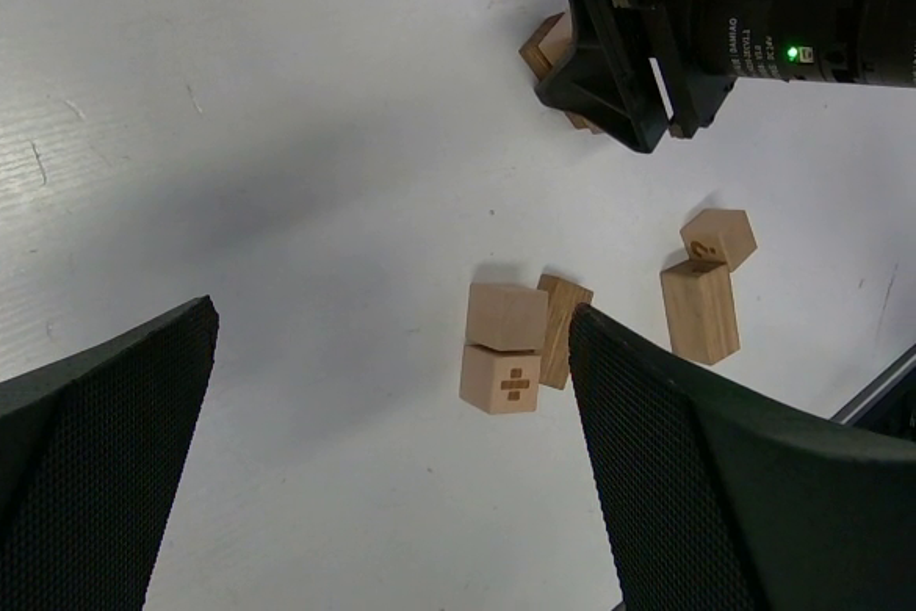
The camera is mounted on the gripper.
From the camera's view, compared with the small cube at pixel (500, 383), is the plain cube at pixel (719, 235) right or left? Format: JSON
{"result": "right"}

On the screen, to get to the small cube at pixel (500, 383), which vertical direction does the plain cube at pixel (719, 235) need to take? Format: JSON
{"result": "down"}

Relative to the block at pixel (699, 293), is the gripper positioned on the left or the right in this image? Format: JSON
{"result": "left"}

